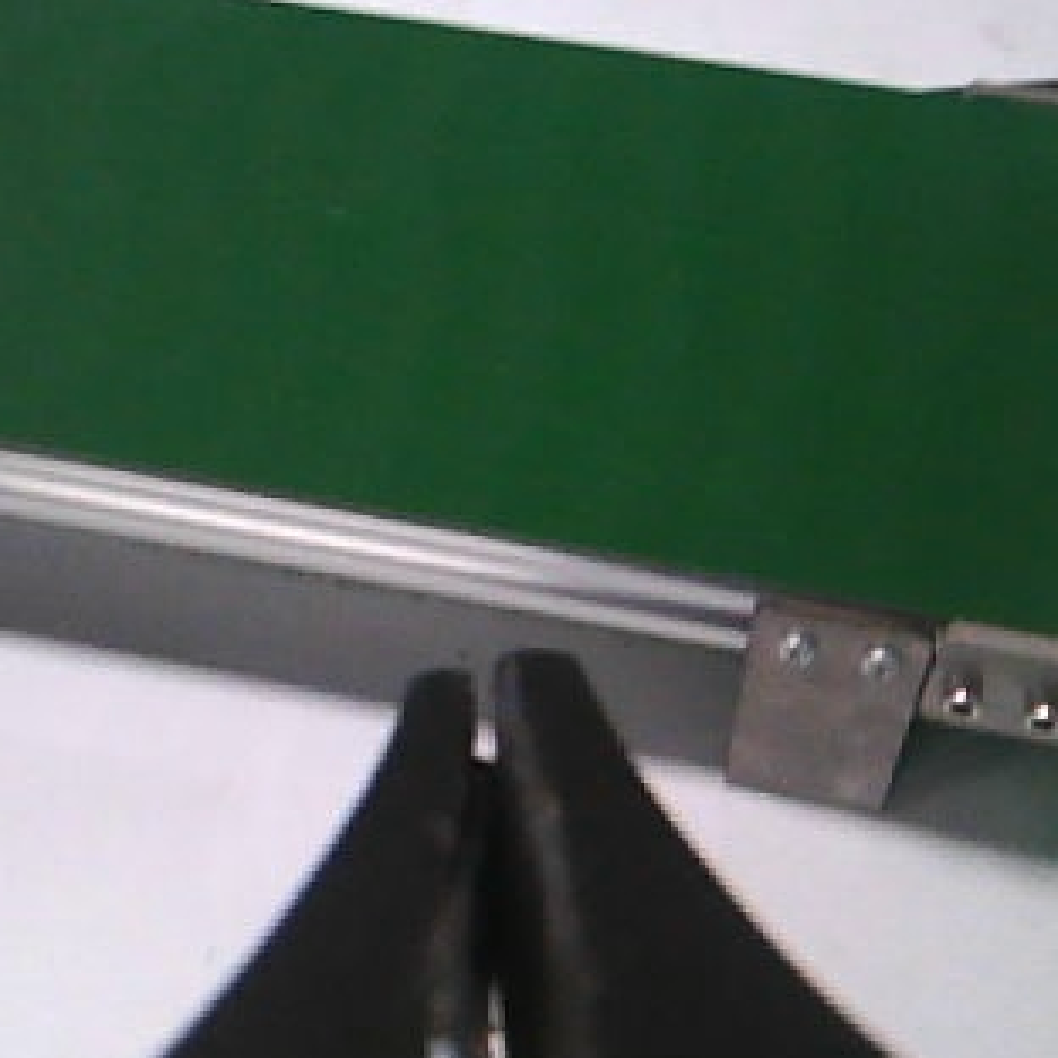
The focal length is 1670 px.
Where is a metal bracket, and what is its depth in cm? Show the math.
Location: (832, 673)
Edges: (742, 688), (913, 717)
Size in the image = sqrt((913 - 742)^2 + (717 - 688)^2) = 173 px
Physical size: about 3.3 cm
Depth = focal length * physical size / size in the image = 1670 * 3.3 / 173 = 31.9 cm
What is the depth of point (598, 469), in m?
0.33
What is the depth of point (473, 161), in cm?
38.6
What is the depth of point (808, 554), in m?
0.32
